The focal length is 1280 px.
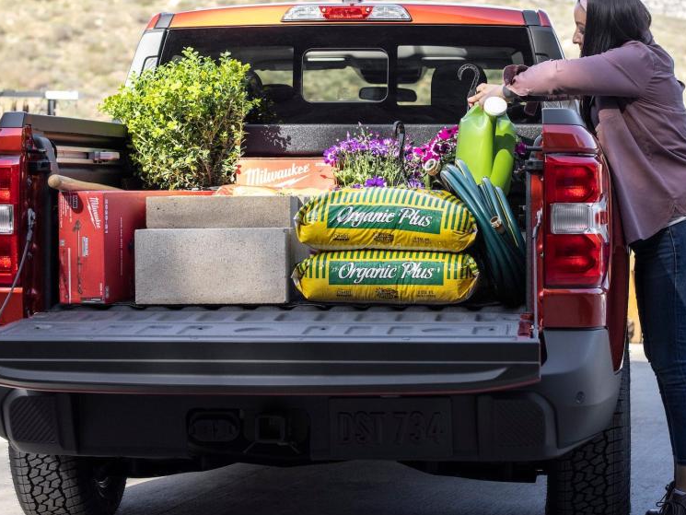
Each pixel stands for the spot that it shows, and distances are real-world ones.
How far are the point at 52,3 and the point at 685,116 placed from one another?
159ft

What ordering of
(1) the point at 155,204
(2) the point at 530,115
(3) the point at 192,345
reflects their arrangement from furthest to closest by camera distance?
(2) the point at 530,115 → (1) the point at 155,204 → (3) the point at 192,345

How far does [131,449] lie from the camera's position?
3935 mm

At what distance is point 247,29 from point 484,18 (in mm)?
1040

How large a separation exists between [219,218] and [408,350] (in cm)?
111

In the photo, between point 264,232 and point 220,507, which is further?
point 220,507

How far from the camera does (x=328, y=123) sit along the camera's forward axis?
18.4 feet

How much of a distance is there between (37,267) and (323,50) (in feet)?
6.84

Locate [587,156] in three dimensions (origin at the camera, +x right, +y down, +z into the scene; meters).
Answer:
(0.74, -0.31, 3.89)

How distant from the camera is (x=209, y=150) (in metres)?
5.35

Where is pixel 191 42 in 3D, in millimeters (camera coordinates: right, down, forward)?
(-680, -961, 5718)

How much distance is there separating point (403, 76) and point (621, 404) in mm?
2131

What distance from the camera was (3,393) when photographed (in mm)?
4024

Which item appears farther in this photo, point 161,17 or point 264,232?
point 161,17

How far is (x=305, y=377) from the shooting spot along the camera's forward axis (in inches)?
143

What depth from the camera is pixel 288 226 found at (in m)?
4.41

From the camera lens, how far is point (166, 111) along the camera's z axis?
521 centimetres

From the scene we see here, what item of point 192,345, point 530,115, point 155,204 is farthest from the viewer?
point 530,115

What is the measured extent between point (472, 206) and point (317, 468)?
94.6 inches

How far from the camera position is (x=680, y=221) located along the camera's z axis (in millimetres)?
4580

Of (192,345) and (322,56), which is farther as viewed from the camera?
(322,56)

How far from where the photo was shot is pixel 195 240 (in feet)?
14.0

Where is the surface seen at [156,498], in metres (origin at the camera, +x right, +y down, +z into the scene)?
(-0.81, 1.05, 5.58)
